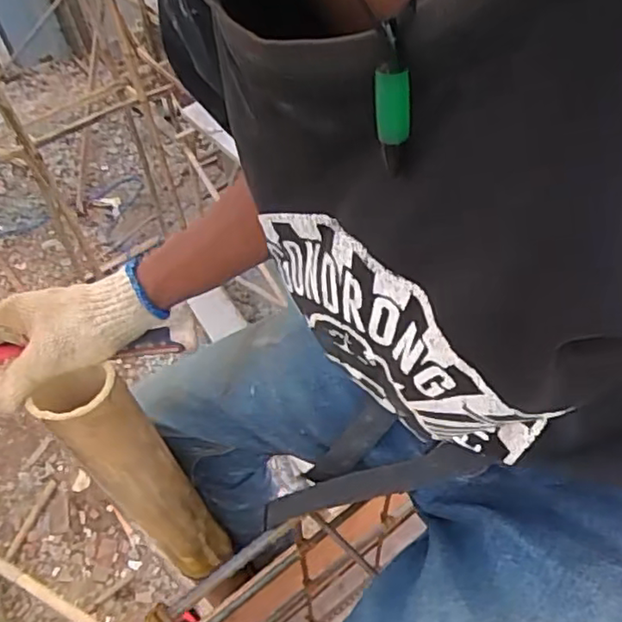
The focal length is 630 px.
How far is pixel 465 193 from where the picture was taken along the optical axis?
0.21 m

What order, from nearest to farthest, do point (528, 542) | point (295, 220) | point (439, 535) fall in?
point (295, 220) → point (528, 542) → point (439, 535)

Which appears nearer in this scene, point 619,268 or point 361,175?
point 619,268

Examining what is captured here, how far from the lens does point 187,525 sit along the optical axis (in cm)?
66.3

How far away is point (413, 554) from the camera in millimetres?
466

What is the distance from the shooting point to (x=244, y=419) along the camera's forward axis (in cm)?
56.8

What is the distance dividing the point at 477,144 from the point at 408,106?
28mm

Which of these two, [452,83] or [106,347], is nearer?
[452,83]

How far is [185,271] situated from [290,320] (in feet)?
0.38

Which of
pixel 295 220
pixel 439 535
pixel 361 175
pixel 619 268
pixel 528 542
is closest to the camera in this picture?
pixel 619 268

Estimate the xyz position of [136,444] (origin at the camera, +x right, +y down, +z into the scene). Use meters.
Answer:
(-0.140, 0.107, 0.511)

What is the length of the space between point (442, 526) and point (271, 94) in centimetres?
33.1

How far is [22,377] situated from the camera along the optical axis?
46.3cm

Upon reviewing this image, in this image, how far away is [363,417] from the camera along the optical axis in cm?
49.0

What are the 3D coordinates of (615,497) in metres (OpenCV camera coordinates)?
(0.192, 0.118, 0.401)

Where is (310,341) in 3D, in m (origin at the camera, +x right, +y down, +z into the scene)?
(0.000, 0.026, 0.544)

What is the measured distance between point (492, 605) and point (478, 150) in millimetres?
299

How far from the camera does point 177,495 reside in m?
0.60

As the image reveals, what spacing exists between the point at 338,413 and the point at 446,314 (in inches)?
11.11

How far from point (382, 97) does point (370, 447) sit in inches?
12.95

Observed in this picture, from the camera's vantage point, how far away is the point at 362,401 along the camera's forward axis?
19.43 inches

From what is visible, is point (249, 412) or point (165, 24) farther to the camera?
point (249, 412)

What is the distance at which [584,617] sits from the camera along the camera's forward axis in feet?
1.17
